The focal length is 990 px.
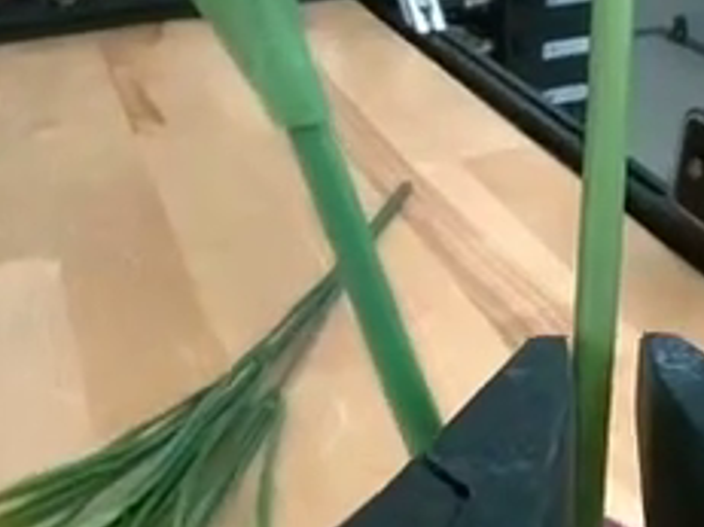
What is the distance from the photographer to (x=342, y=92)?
1.911ft

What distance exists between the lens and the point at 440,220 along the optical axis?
44.1 cm

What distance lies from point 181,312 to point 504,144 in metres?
0.200

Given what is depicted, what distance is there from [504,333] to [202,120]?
0.259 meters

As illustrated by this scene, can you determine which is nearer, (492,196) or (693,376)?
(693,376)

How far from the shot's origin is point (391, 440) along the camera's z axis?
0.319 metres

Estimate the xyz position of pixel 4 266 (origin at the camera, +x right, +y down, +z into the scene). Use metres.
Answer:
(-0.142, 0.001, 0.431)

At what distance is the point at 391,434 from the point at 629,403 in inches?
3.18

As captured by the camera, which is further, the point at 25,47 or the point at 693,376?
the point at 25,47

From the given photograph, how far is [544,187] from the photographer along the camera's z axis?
461 millimetres

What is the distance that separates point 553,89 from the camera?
2.682ft

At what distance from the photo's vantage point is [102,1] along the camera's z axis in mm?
699

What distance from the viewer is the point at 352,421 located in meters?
0.328

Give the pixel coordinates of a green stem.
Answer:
(598, 22)

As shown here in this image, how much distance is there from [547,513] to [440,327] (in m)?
0.301

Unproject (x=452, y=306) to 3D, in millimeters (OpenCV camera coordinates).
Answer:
(40, 16, 382)

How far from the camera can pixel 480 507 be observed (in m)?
0.068

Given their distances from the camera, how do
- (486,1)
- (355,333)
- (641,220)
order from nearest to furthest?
(355,333) < (641,220) < (486,1)
